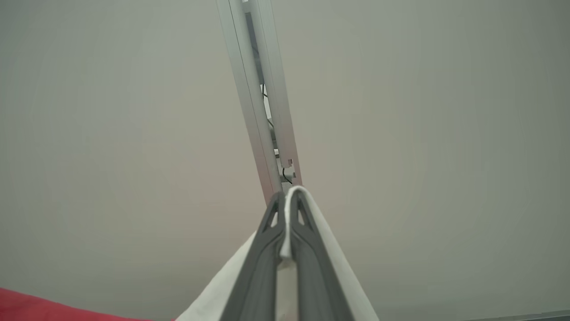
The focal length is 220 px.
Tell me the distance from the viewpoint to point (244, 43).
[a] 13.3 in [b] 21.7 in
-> [a] 13.3 in
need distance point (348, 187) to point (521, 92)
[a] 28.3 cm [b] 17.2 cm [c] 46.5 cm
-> [a] 28.3 cm
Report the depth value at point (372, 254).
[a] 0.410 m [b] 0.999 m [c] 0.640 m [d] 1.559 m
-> [a] 0.410 m
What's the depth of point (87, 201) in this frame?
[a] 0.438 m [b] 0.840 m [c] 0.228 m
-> [a] 0.438 m
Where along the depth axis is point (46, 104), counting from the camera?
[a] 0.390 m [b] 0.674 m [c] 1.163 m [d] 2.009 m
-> [a] 0.390 m
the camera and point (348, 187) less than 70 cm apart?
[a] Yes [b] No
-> [a] Yes
